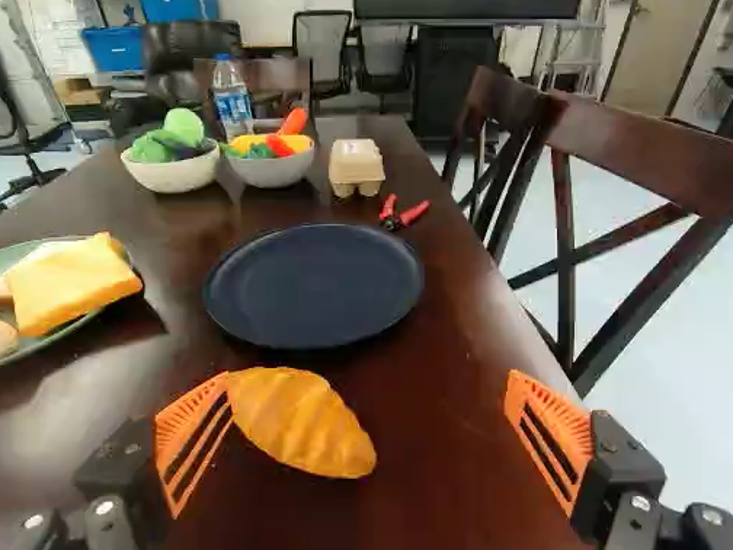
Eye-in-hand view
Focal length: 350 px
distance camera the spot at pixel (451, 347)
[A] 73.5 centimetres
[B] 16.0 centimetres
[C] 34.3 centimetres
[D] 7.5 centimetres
C
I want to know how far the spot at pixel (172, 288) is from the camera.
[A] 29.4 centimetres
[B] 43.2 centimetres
B
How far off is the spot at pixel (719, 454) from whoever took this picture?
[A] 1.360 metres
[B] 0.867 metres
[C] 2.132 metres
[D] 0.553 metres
B
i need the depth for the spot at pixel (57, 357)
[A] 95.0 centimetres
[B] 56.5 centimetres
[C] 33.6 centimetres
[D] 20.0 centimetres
C
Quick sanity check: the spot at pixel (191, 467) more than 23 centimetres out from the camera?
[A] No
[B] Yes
A
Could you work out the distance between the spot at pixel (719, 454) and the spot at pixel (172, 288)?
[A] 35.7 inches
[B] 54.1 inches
B
